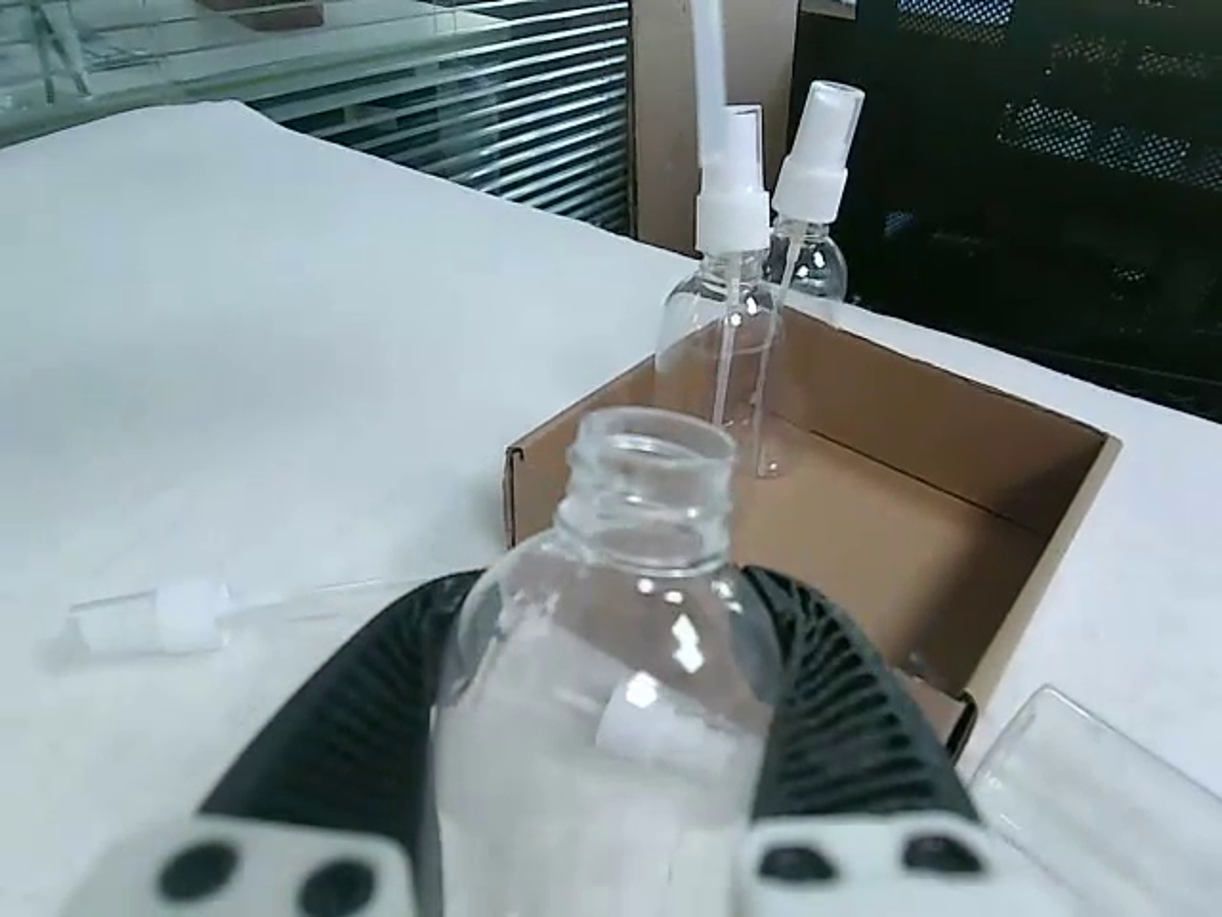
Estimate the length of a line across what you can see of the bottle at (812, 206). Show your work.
Real size ≈ 8.3 cm
Endpoints: (803, 311), (824, 80)
Apparent size = √((824 − 803)² + (311 − 80)²) = 232 px
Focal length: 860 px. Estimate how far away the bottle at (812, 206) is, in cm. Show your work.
Distance from the camera = focal length × real size / apparent size = 860 × 8.3 / 232 = 30.8 cm
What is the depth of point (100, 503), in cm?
33.6
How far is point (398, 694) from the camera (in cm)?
9.7
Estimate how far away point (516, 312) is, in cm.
47.5
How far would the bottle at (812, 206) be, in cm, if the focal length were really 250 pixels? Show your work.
Distance from the camera = focal length × real size / apparent size = 250 × 8.3 / 232 = 8.9 cm
